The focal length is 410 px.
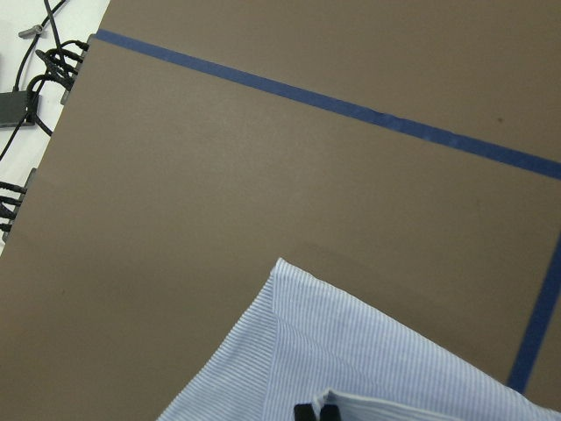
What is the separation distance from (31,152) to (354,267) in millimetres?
445

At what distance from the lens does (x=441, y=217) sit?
10.20 inches

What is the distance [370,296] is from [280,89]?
165 mm

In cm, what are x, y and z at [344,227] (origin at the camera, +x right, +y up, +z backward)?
(4.3, -1.3, -27.6)

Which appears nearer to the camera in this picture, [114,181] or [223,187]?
[223,187]

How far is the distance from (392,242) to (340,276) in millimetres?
41

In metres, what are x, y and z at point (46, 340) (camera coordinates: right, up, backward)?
(-0.193, -0.108, -0.332)

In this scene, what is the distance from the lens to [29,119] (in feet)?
1.664

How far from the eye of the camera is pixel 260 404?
271mm

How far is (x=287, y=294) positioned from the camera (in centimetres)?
26.7

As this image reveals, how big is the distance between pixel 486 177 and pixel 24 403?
38.9cm

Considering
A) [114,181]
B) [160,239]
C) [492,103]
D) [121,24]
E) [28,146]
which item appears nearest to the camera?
[492,103]

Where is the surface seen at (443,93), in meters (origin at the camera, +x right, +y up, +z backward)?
(0.108, 0.078, -0.272)

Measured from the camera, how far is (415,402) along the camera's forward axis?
0.233 meters

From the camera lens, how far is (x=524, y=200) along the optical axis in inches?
9.71

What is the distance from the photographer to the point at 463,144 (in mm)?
263

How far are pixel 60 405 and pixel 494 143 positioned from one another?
372 mm

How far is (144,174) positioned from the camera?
332mm

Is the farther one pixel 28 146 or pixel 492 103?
pixel 28 146

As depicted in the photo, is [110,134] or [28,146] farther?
[28,146]

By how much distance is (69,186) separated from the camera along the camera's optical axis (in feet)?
1.156

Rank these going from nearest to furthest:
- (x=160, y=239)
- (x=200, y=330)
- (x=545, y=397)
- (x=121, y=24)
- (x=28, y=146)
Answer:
(x=545, y=397)
(x=200, y=330)
(x=160, y=239)
(x=121, y=24)
(x=28, y=146)

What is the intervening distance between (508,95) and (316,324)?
0.631ft
